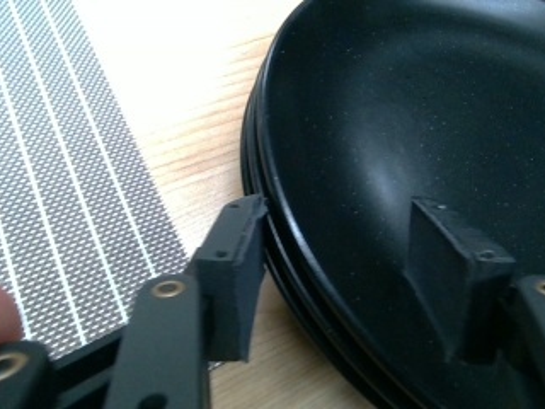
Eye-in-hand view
**Question:** From where the camera stands, is the surface at <70, 311> or the pan @ <472, 162> closer?
1. the surface at <70, 311>
2. the pan @ <472, 162>
**Answer:** 1

**Question:** Range to the surface at <210, 62>?
1. 0.186 m
2. 0.132 m
3. 0.094 m
4. 0.066 m
**Answer:** 1

**Question:** Say the depth of the surface at <222, 33>.
1. 0.198 m
2. 0.610 m
3. 0.347 m
**Answer:** 1

**Question:** Judging by depth only, is the surface at <416, 210> nearer to the viewer than the surface at <309, 362>?
1. Yes
2. No
**Answer:** 1

